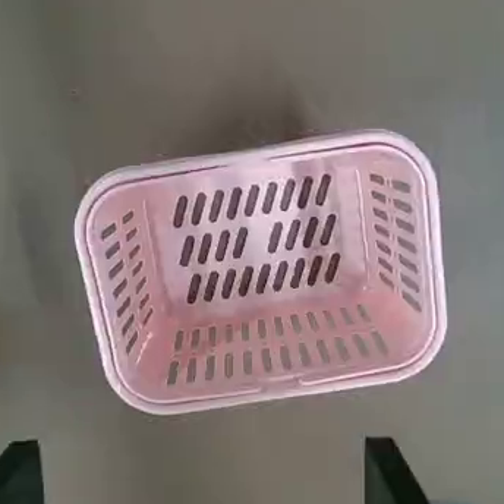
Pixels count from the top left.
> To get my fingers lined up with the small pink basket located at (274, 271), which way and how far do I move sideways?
4.4 cm to the right
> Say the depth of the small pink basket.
approximately 59.2 cm
